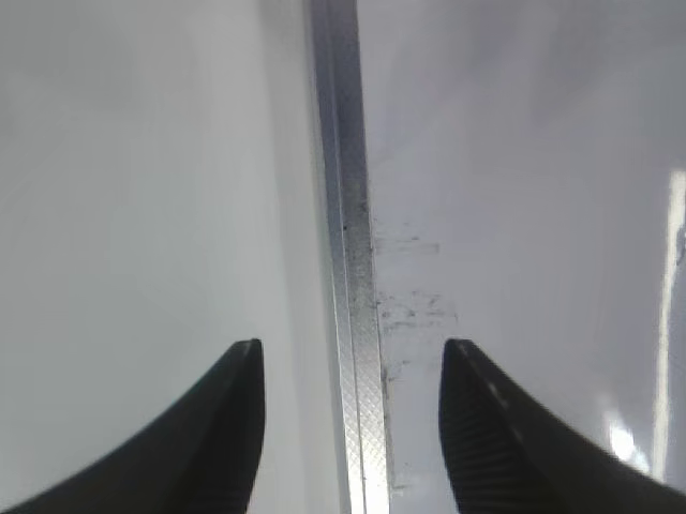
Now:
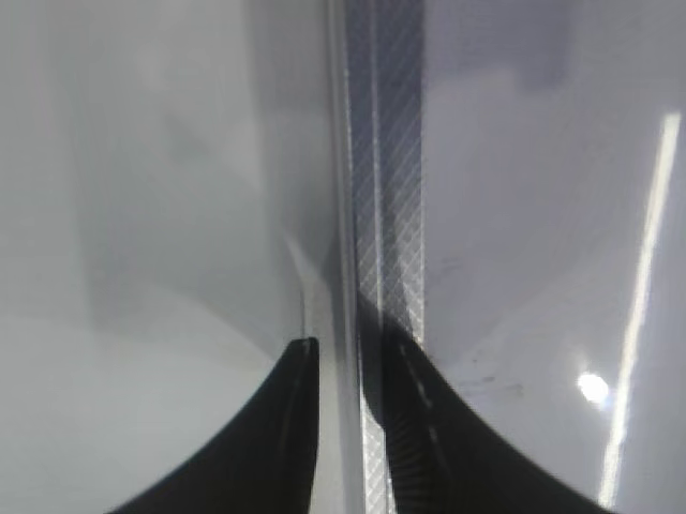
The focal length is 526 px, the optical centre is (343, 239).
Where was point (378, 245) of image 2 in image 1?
[340, 148]
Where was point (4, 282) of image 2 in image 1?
[104, 161]
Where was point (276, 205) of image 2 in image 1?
[272, 118]
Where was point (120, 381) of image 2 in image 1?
[171, 236]
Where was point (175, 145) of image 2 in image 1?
[210, 77]
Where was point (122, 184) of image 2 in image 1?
[178, 101]
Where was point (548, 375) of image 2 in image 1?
[467, 251]
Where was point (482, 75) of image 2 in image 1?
[402, 35]
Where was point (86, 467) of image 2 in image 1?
[146, 299]
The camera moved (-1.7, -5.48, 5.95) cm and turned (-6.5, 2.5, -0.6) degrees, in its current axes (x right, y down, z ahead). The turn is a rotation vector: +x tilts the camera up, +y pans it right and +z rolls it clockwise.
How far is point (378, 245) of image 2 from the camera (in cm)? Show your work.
Match in image 1: (340, 148)
Lens distortion: small
Without the rotation = (340, 148) rotated by (6.5, -2.5, 0.6) degrees = (318, 85)
Shift in y = 85 - 245 = -160 px
Pixels from centre = 85 - 239 = -154 px
Depth = (focal length * move down - pixels from centre * move ahead) / shift = (526 * (-5.48) - (-154) * 5.95) / (-160) = (-2882.48 - (-916.3)) / (-160) = -1966.18 / (-160) = 12.3 cm
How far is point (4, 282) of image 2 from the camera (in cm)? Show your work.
Match in image 1: (104, 161)
Lens distortion: small
Without the rotation = (104, 161) rotated by (6.5, -2.5, 0.6) degrees = (71, 94)
Shift in y = 94 - 282 = -188 px
Pixels from centre = 94 - 239 = -145 px
Depth = (focal length * move down - pixels from centre * move ahead) / shift = (526 * (-5.48) - (-145) * 5.95) / (-188) = (-2882.48 - (-862.75)) / (-188) = -2019.73 / (-188) = 10.7 cm
